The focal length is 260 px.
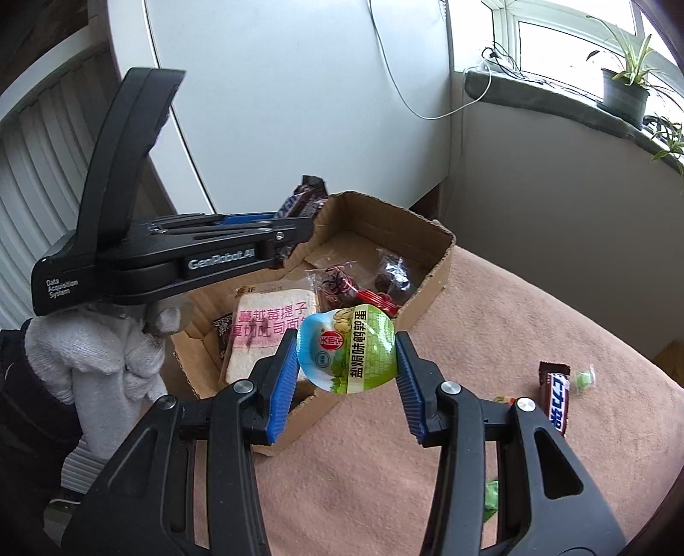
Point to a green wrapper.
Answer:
[492,498]

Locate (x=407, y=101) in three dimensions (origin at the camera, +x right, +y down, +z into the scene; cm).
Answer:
(12.6, -33.2, 43.0)

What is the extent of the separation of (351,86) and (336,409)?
416mm

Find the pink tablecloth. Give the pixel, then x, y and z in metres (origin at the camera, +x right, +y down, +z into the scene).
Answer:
(492,342), at (0.143, 0.070, 0.219)

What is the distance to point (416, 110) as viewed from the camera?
0.464m

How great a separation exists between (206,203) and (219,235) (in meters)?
0.188

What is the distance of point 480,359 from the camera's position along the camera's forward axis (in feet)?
0.692

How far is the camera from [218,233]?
0.112 metres

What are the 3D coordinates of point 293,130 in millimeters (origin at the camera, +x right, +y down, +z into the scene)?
(-65, -181, 304)

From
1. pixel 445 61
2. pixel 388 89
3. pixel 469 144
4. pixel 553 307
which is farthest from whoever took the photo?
pixel 469 144

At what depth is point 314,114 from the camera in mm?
314

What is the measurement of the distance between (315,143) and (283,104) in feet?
0.259

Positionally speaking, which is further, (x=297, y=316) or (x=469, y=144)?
(x=469, y=144)

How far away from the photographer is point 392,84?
383mm

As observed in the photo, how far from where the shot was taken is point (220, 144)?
24.4 cm

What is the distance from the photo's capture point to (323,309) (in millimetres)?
237

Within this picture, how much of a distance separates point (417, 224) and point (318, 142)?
0.623ft

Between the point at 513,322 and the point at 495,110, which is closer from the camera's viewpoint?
the point at 513,322

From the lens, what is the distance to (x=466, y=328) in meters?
0.237

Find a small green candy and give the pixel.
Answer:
[584,379]
